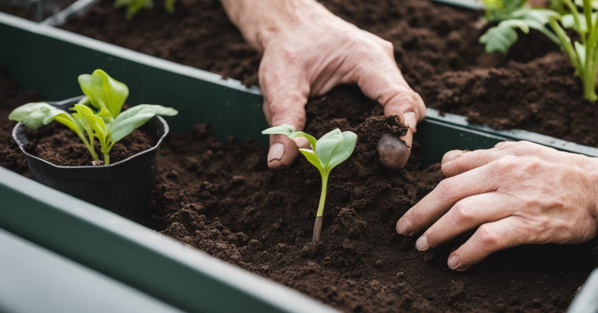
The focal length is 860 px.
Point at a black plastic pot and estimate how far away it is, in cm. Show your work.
Position in the image: (102, 179)
Edges: (27, 161), (155, 179)
Size in pixels = √((155 − 27)² + (179 − 161)²) = 129 px
True size ≈ 8.8 cm
Distance from the camera = focal length × true size / size in pixels = 860 × 8.8 / 129 = 58.7 cm
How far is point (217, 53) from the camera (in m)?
0.788
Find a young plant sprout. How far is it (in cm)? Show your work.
Position in the image: (94, 113)
Edges: (8, 116), (177, 112)
Size in pixels = √((177 − 8)² + (116 − 112)²) = 169 px
True size ≈ 11.5 cm
Distance from the camera = focal length × true size / size in pixels = 860 × 11.5 / 169 = 58.5 cm
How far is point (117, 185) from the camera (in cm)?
58.6
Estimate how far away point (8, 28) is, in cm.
76.7
